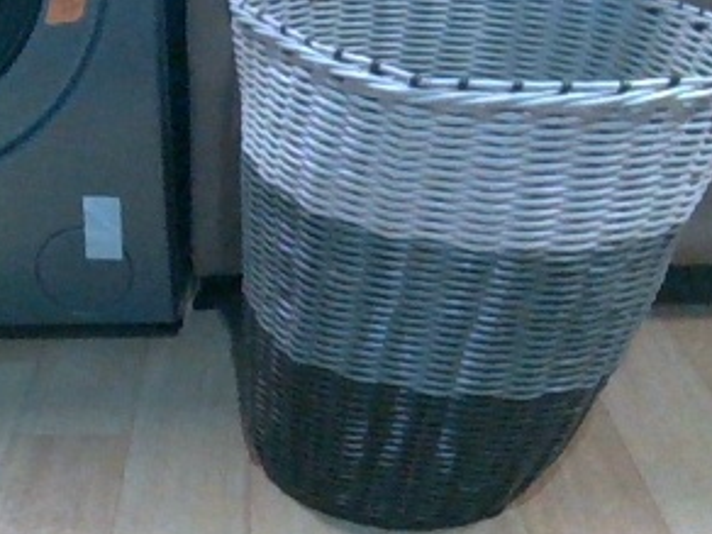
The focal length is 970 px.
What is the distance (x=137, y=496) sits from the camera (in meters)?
0.89

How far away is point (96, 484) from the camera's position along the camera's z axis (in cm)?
89.9

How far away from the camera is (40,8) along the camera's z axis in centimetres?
89.6

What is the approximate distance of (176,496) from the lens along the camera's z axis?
89.4 centimetres

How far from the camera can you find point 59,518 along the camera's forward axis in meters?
0.86

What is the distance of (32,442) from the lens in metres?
0.95

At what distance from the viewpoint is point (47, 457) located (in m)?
0.93
